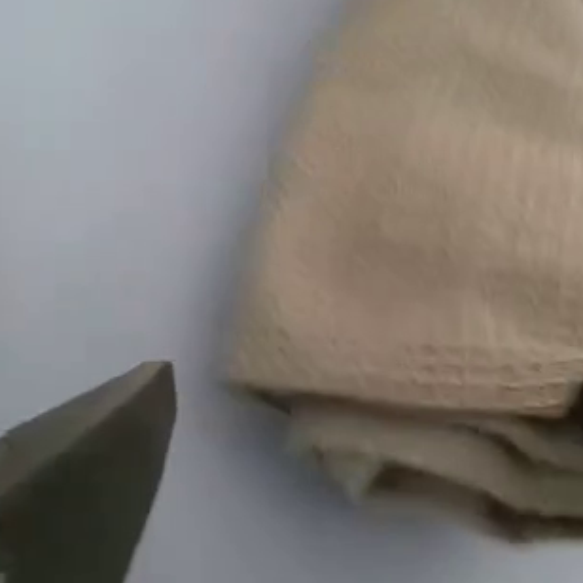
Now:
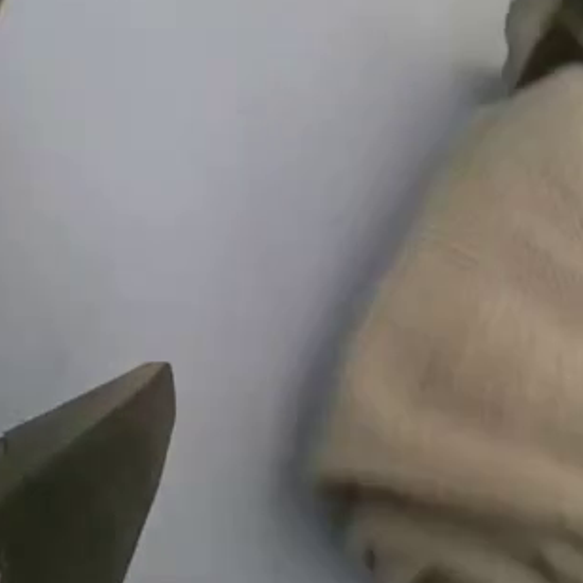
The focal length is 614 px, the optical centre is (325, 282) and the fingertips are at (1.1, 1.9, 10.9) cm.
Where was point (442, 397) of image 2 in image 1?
[372, 259]
